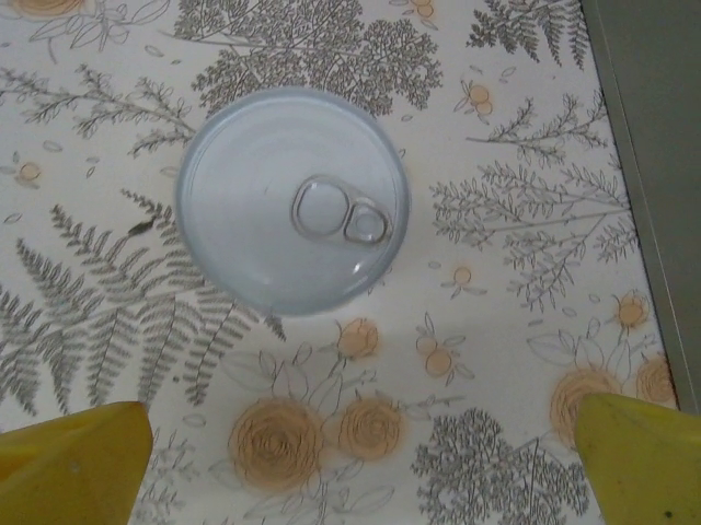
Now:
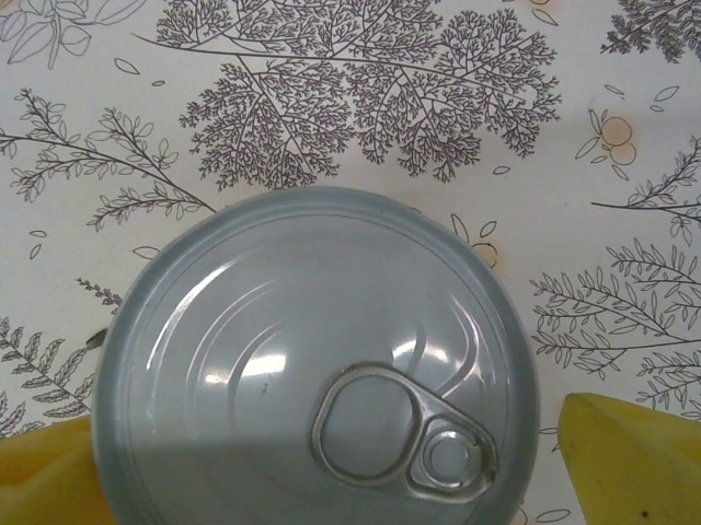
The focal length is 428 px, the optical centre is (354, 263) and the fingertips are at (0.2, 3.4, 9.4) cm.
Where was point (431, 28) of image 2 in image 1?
[357, 30]
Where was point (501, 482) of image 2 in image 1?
[394, 242]
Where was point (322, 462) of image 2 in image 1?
[298, 225]
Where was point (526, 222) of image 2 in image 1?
[424, 150]
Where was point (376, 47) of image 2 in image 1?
[322, 41]
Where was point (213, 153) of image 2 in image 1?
[215, 107]
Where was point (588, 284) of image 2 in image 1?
[467, 189]
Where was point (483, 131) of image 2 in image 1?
[394, 94]
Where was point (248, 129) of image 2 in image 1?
[238, 92]
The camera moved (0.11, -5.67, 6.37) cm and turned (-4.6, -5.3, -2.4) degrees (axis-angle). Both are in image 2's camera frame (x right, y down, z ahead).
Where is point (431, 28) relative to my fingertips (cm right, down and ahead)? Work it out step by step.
Same point in image 1: (357, 30)
Lens distortion: small
Without the rotation = (357, 30) rotated by (4.6, 5.3, 2.4) degrees = (409, -17)
Shift in y = -17 - 28 = -45 px
Pixels from centre = -17 - 263 = -280 px
Depth = (focal length * move down - pixels from centre * move ahead) / shift = (428 * (-5.67) - (-280) * 6.37) / (-45) = (-2426.76 - (-1783.6)) / (-45) = -643.16 / (-45) = 14.3 cm
Right of the camera = (x - centre x) * depth / focal length = (431 - 354) * 14.3 / 428 = 2.6 cm
Down from the camera = (y - centre y) * depth / focal length = (28 - 263) * 14.3 / 428 = -7.9 cm
From the fingertips = (right, down, depth) - fingertips = (2.6, -7.9, 14.3) - (0.2, 3.4, 9.4) = (2.4, -11.3, 4.9) cm
Between the fingers? no
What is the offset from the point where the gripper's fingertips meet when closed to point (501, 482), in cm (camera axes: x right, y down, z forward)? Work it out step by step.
Same point in image 1: (394, 242)
Lens distortion: small
Without the rotation = (394, 242) rotated by (4.6, 5.3, 2.4) degrees = (436, 209)
Shift in y = 209 - 482 = -273 px
Pixels from centre = 209 - 263 = -54 px
Depth = (focal length * move down - pixels from centre * move ahead) / shift = (428 * (-5.67) - (-54) * 6.37) / (-273) = (-2426.76 - (-343.98)) / (-273) = -2082.78 / (-273) = 7.6 cm
Right of the camera = (x - centre x) * depth / focal length = (501 - 354) * 7.6 / 428 = 2.6 cm
Down from the camera = (y - centre y) * depth / focal length = (482 - 263) * 7.6 / 428 = 3.9 cm
From the fingertips = (right, down, depth) - fingertips = (2.6, 3.9, 7.6) - (0.2, 3.4, 9.4) = (2.4, 0.5, -1.8) cm
Between the fingers? maybe
